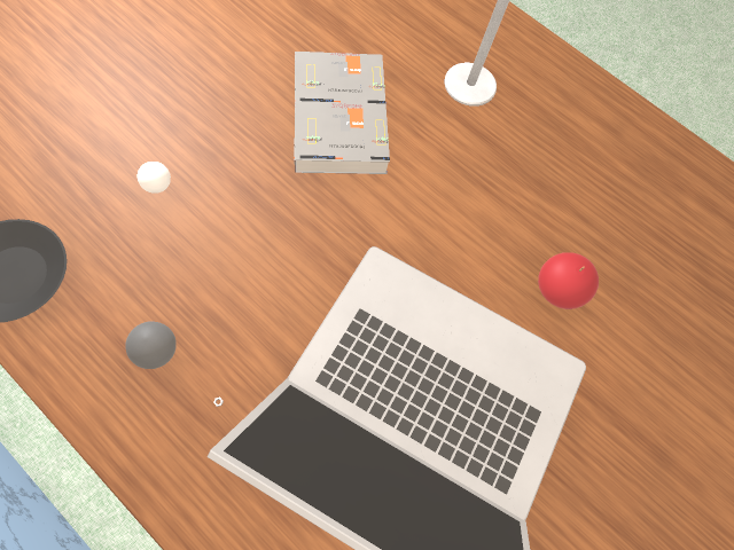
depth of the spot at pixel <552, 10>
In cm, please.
219

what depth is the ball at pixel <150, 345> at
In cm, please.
64

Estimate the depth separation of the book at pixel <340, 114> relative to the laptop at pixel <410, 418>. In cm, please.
14

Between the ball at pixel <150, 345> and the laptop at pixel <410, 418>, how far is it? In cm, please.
32

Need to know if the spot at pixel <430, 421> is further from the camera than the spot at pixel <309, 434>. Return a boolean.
True

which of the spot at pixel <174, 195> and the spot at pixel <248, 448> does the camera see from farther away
spot at pixel <174, 195>

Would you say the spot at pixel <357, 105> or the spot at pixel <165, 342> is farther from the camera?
spot at pixel <357, 105>

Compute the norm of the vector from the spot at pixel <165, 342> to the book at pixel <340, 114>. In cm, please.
41

